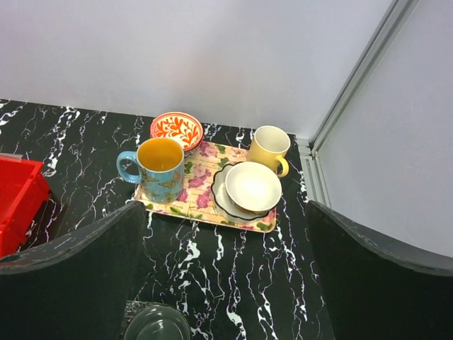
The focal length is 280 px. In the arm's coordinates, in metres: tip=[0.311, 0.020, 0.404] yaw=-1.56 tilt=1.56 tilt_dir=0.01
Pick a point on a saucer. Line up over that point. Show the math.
Saucer: pixel (233, 212)
Going straight down, the gripper lands at: (195, 336)
Gap right in the picture ≈ 0.057 m
Gap up in the picture ≈ 0.206 m
Picture right, in the arm's axes = (cos(yaw), sin(yaw)) = (cos(-1.56), sin(-1.56)) = (0.011, -1.000)
Picture up, in the arm's axes = (-sin(yaw), cos(yaw)) = (1.000, 0.011)
Move = gap right × picture right + gap up × picture up = 0.057 × (0.011, -1.000) + 0.206 × (1.000, 0.011) = (0.207, -0.055) m
New position = tip + move = (0.311, 0.020) + (0.207, -0.055) = (0.518, -0.035) m
Length of the move = √(0.207² + (-0.055)²) = 0.214 m
Lined up already (within 0.02 m)? 0.214 ≥ 0.02, so no
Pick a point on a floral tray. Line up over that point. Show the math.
Floral tray: pixel (195, 205)
Going straight down, the gripper lands at: (195, 336)
Gap right in the picture ≈ -0.018 m
Gap up in the picture ≈ 0.242 m
Picture right, in the arm's axes = (cos(yaw), sin(yaw)) = (cos(-1.56), sin(-1.56)) = (0.011, -1.000)
Picture up, in the arm's axes = (-sin(yaw), cos(yaw)) = (1.000, 0.011)
Move = gap right × picture right + gap up × picture up = -0.018 × (0.011, -1.000) + 0.242 × (1.000, 0.011) = (0.242, 0.021) m
New position = tip + move = (0.311, 0.020) + (0.242, 0.021) = (0.553, 0.041) m
Length of the move = √(0.242² + 0.021²) = 0.243 m
Lined up already (within 0.02 m)? 0.243 ≥ 0.02, so no
